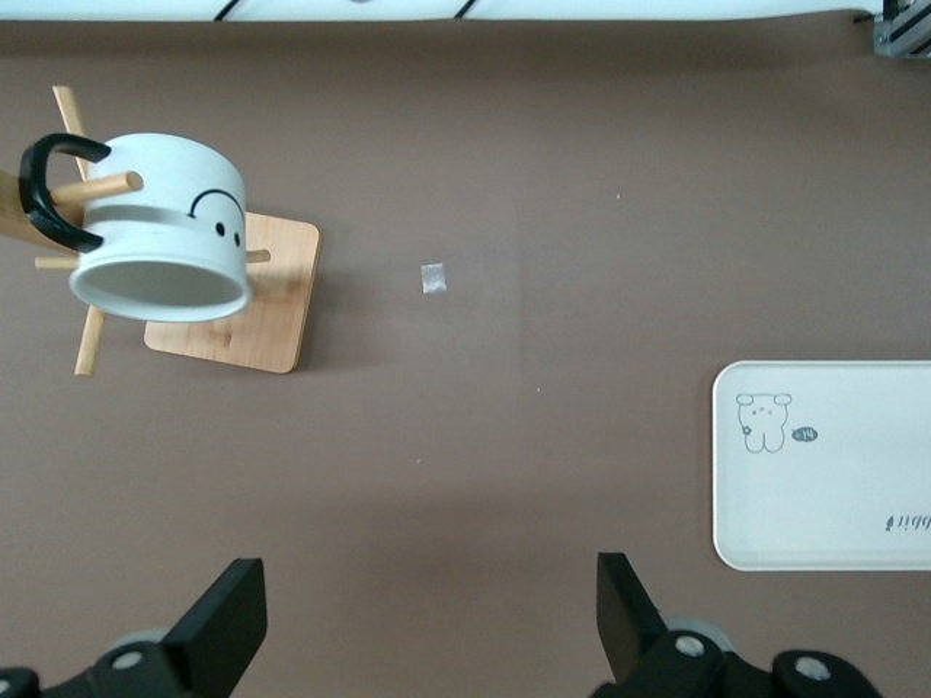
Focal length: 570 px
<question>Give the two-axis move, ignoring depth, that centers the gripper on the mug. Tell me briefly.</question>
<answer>Jog 15.4 cm left and 10.8 cm up.</answer>
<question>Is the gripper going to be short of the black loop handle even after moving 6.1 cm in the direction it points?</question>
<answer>Yes</answer>
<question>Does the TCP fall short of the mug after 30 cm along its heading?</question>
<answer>No</answer>
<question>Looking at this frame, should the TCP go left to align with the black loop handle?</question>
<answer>Yes</answer>
